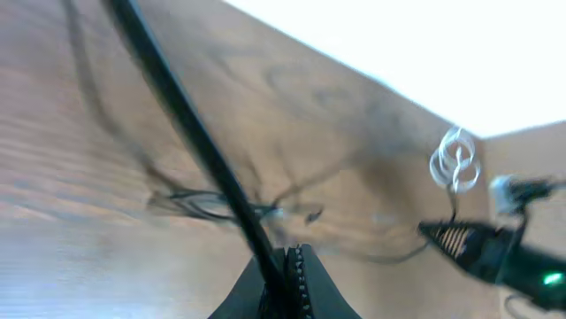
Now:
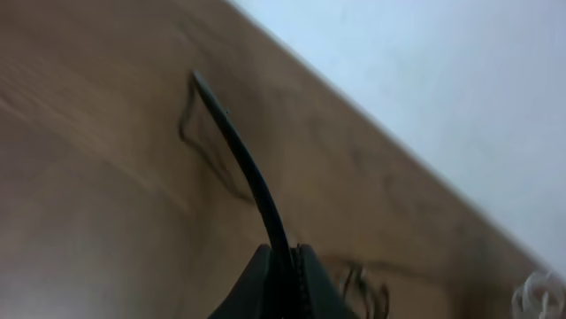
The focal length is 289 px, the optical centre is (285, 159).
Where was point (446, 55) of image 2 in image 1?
out of view
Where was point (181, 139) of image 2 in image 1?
out of view
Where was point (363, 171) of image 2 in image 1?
[235, 79]
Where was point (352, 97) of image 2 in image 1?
out of view
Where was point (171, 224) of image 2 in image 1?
out of view
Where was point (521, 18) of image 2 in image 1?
out of view
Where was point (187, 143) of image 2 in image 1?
out of view
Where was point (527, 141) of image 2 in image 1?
out of view
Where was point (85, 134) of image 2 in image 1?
out of view
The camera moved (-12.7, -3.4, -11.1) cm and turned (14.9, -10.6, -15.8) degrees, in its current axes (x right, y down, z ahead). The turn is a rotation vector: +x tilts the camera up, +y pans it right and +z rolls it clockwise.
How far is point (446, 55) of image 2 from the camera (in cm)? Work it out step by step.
Same point in image 1: out of view, so can't triangulate
Estimated depth ≈ 44.3 cm
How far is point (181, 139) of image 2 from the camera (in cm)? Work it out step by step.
Same point in image 1: out of view, so can't triangulate
Estimated depth ≈ 41.1 cm
